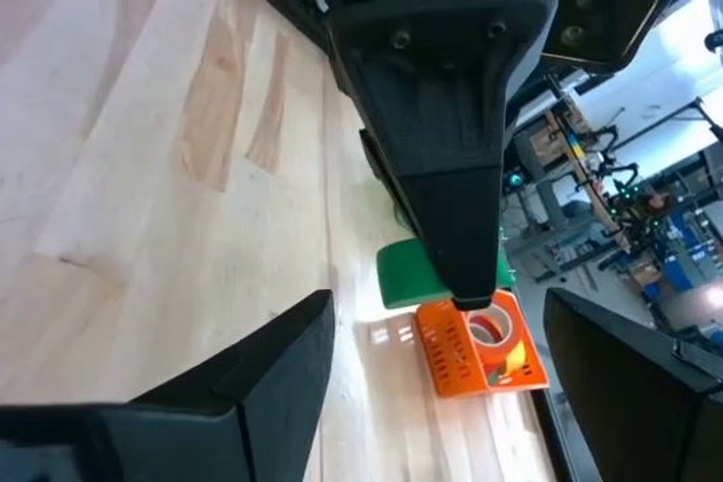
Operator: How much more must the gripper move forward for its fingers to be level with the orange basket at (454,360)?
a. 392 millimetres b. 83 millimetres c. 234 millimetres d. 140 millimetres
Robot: c. 234 millimetres
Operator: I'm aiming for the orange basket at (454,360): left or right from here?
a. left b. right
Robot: b. right
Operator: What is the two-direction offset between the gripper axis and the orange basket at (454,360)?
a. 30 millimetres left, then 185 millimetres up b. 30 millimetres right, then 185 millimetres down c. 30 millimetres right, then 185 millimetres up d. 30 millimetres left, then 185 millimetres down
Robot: b. 30 millimetres right, then 185 millimetres down
